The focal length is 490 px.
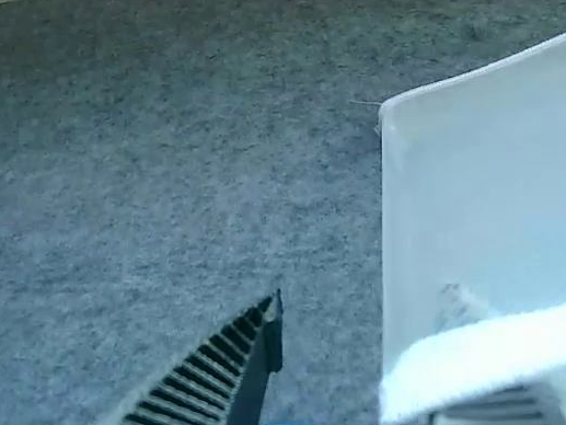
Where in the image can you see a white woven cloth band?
(515, 342)

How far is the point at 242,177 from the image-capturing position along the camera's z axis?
287 mm

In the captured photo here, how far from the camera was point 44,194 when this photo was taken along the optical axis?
0.998 feet

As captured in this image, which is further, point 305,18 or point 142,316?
point 305,18

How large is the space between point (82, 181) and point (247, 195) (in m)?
0.11

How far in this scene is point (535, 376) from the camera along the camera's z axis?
8.7 cm

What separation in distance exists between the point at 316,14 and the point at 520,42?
0.15m

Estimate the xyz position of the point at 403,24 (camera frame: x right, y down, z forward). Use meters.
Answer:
(0.084, -0.131, 0.350)

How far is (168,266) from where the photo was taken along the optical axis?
0.26 meters

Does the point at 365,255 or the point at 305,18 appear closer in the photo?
the point at 365,255

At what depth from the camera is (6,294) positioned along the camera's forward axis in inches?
10.27

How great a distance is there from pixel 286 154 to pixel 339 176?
37 millimetres

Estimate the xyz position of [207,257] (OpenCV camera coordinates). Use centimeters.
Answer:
(-3.9, 2.3, 25.5)

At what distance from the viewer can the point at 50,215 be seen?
11.51 inches

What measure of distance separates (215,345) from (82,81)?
1.076 ft

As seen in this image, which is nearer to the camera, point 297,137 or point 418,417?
point 418,417

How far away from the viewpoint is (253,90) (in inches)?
13.28

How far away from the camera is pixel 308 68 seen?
0.34 m
